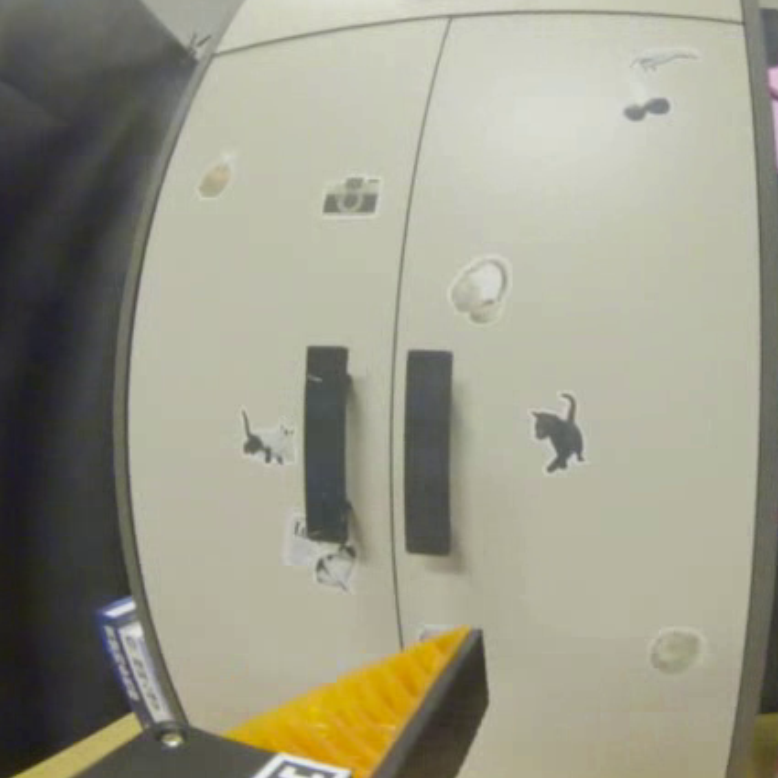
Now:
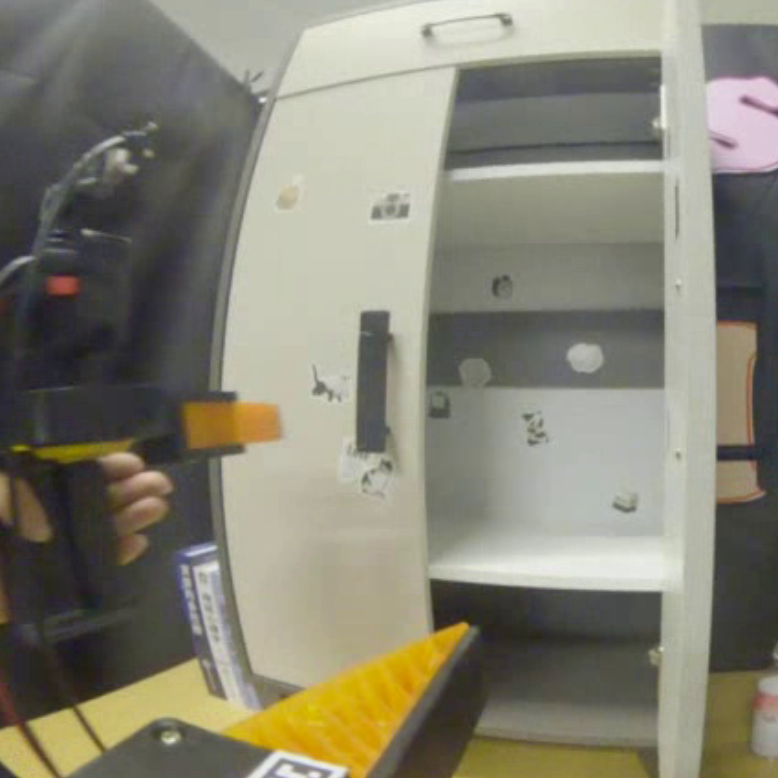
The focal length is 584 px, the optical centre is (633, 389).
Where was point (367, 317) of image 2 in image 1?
[316, 352]
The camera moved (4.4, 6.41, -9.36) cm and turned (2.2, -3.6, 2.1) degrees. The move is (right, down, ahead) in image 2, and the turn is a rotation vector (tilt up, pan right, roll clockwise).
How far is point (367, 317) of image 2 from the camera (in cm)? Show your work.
Same point in image 1: (316, 352)
Lens distortion: too large to triangulate
Estimated depth ≈ 51.0 cm
